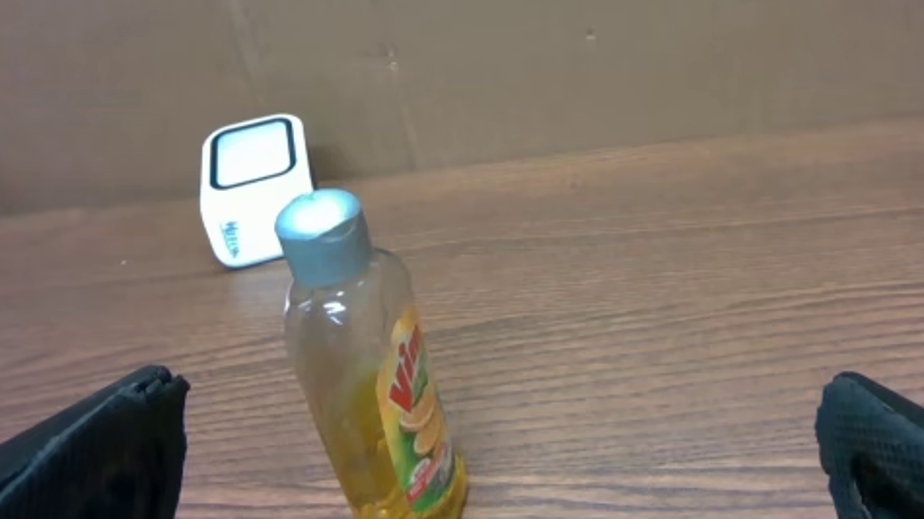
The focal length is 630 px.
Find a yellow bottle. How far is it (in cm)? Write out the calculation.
Position in the image: (353, 321)
Opposite edges: (299, 382), (422, 345)
Apparent size = sqrt((422 - 299)^2 + (382 - 345)^2) = 128 px
Physical size: about 4.8 cm
Distance from the camera = focal length * physical size / apparent size = 630 * 4.8 / 128 = 23.6 cm
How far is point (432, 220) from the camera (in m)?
0.553
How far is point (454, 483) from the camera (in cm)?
28.1
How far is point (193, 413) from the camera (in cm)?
37.7
